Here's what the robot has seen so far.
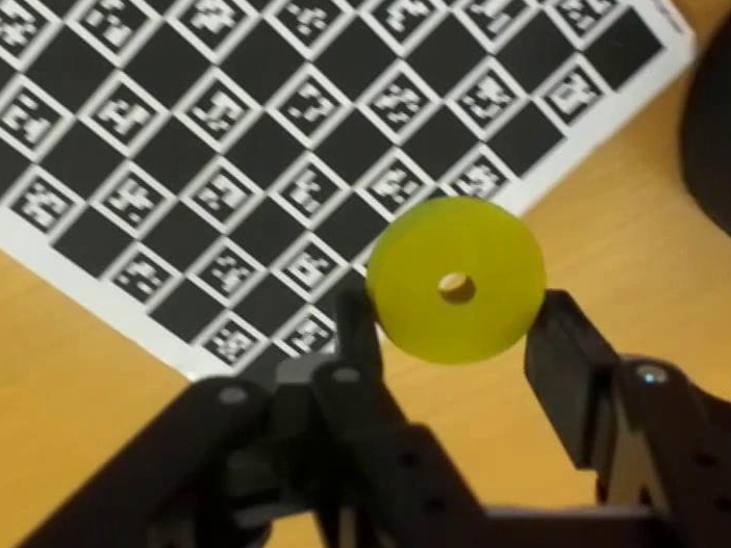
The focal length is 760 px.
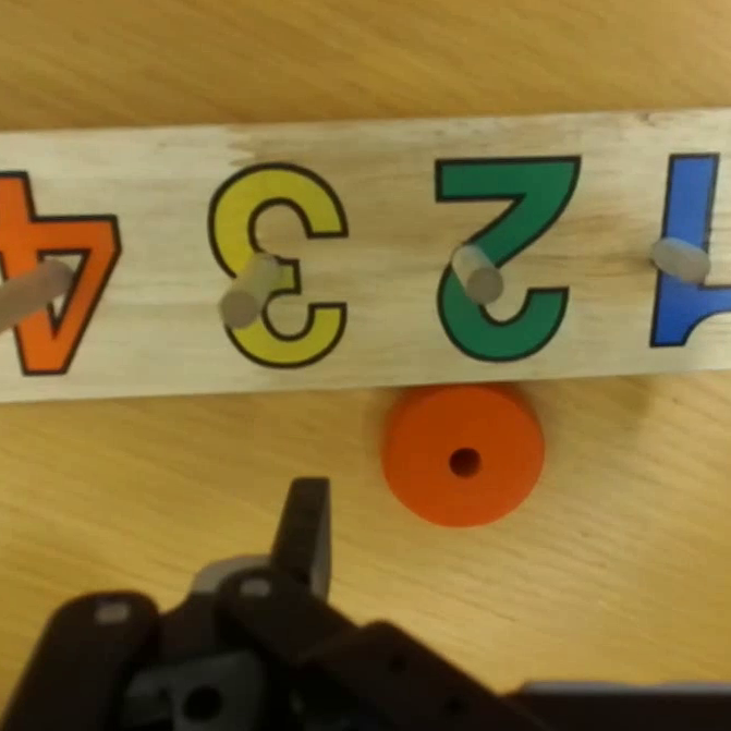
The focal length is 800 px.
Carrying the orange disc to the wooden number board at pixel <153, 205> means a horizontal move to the left in the frame.
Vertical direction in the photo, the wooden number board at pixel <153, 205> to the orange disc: down.
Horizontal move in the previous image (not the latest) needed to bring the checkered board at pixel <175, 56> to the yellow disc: right.
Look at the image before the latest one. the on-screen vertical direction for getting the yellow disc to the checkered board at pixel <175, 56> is up
